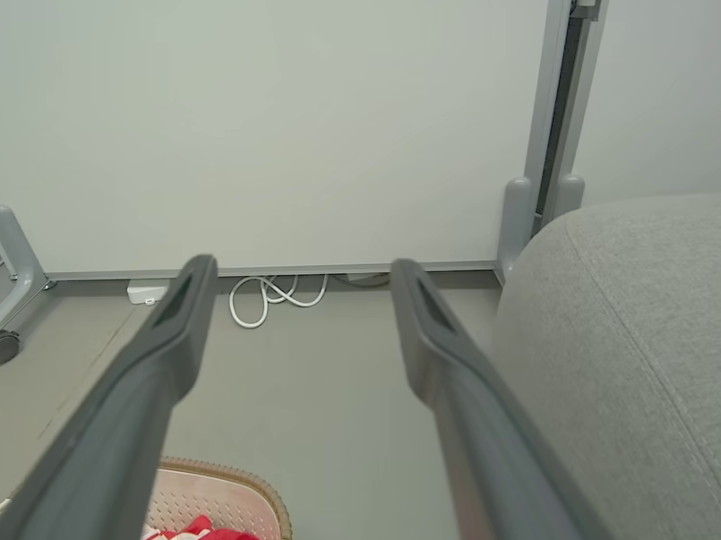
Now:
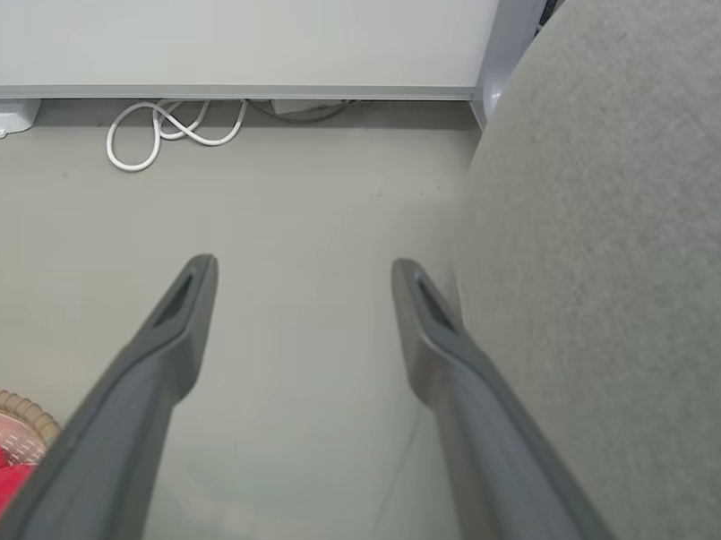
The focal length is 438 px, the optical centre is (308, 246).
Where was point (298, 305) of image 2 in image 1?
[383, 426]
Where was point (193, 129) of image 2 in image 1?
[290, 294]
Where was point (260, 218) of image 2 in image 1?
[347, 362]
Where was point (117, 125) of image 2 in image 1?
[235, 293]
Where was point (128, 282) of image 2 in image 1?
[259, 411]
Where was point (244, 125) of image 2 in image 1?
[327, 291]
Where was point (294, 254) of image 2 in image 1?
[375, 388]
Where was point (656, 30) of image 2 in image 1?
[559, 279]
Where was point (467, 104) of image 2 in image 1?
[492, 271]
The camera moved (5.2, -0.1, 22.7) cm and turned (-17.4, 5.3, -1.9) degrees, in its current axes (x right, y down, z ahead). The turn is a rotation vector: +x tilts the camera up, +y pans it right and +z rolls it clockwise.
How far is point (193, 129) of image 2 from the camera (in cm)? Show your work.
Same point in image 1: (290, 294)
Lens distortion: small
Without the rotation = (290, 294) rotated by (17.4, -5.3, 1.9) degrees = (249, 158)
Shift in x = 249 - 193 = 56 px
Pixels from centre = 249 - 308 = -59 px
Depth = (focal length * move right - pixels from centre * move ahead) / shift = (438 * 5.2 - (-59) * 22.7) / 56 = (2277.6 - (-1339.3)) / 56 = 3616.9 / 56 = 64.6 cm
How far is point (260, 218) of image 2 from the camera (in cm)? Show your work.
Same point in image 1: (347, 362)
Lens distortion: small
Without the rotation = (347, 362) rotated by (17.4, -5.3, 1.9) degrees = (304, 227)
Shift in x = 304 - 260 = 44 px
Pixels from centre = 304 - 308 = -4 px
Depth = (focal length * move right - pixels from centre * move ahead) / shift = (438 * 5.2 - (-4) * 22.7) / 44 = (2277.6 - (-90.8)) / 44 = 2368.4 / 44 = 53.8 cm
